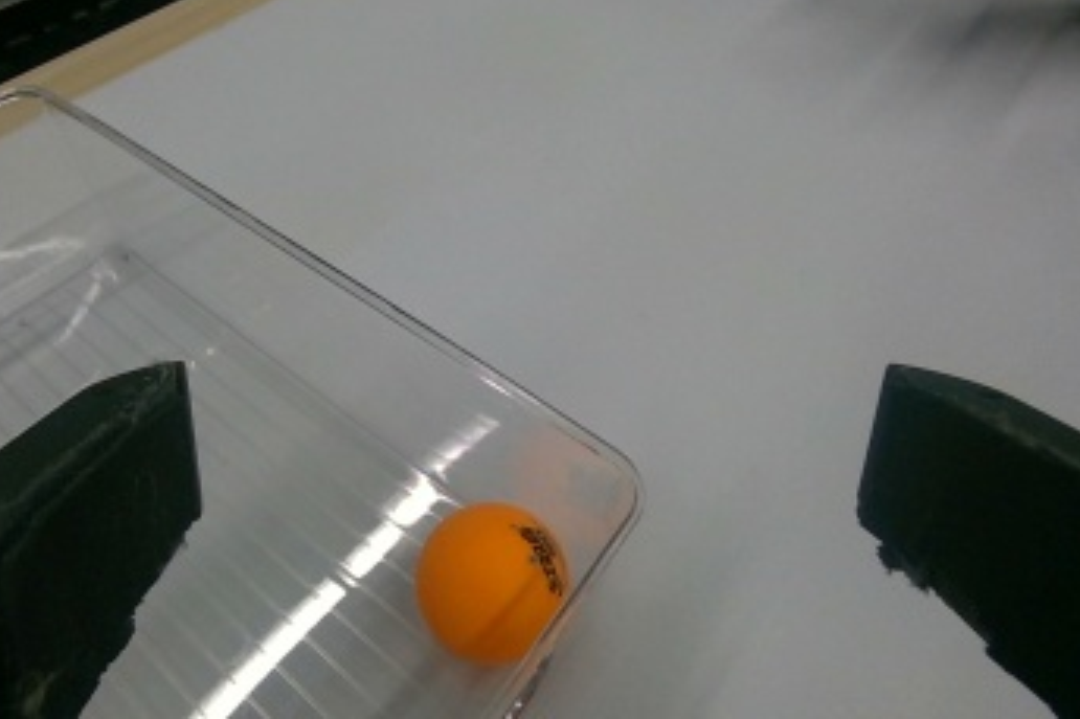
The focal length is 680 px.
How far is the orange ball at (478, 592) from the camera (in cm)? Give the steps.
True span: about 3.9 cm
Edges: (435, 636), (544, 527)
Apparent span = sqrt((544 - 435)^2 + (636 - 527)^2) = 154 px
Depth = focal length * true span / apparent span = 680 * 3.9 / 154 = 17.2 cm
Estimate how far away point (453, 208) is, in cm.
32.3
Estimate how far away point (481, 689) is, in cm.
18.9
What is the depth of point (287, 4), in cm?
47.4
